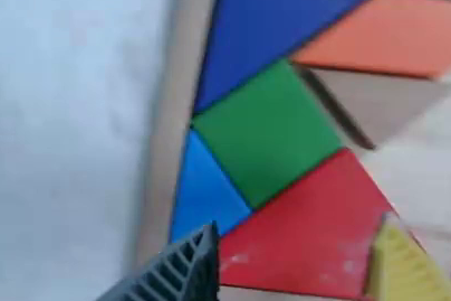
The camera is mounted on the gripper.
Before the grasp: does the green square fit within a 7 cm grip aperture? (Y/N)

Y.

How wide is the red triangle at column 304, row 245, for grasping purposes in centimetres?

That'd be about 5.0 cm.

